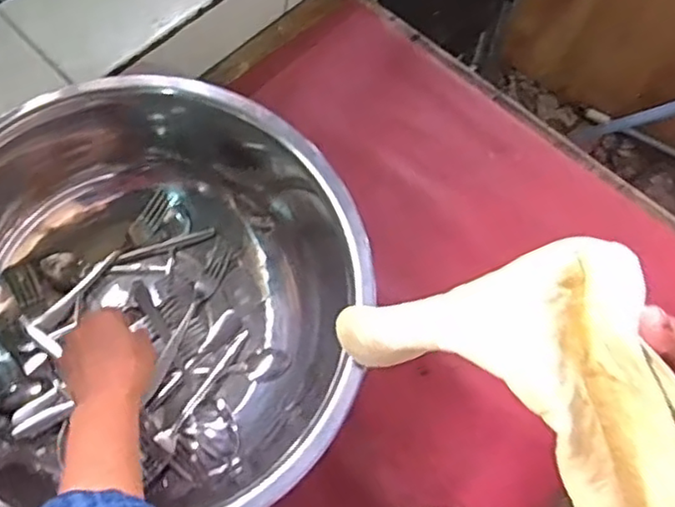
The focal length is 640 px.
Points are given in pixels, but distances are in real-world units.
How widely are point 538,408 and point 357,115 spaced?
1.521 ft

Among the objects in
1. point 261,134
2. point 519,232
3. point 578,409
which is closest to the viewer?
point 578,409

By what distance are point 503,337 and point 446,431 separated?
27.7 cm

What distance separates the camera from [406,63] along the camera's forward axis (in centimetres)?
75.8

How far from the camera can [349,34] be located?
2.489 ft

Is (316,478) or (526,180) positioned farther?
(526,180)

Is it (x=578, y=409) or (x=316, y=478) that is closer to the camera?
(x=578, y=409)

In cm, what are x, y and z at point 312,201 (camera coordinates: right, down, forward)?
(-2.4, -4.6, 56.2)

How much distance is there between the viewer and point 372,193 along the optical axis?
72.7cm

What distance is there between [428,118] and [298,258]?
260 mm

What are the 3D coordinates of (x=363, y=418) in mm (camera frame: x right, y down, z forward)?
(18, 144, 598)

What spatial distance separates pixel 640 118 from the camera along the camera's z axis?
1646mm

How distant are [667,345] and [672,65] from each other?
4.659 feet

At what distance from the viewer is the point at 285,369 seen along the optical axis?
595mm

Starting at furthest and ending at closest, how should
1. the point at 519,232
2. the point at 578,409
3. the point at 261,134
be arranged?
the point at 519,232
the point at 261,134
the point at 578,409

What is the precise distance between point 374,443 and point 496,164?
34.3 centimetres

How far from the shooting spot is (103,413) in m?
0.424

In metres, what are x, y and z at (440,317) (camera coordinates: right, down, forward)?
(0.053, 0.034, 0.368)

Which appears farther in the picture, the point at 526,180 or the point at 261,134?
the point at 526,180

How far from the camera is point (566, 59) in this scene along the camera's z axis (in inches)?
65.21

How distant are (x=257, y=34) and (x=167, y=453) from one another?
49.5 centimetres

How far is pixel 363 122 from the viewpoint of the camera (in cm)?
72.0

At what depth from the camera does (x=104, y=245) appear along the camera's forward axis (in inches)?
24.38
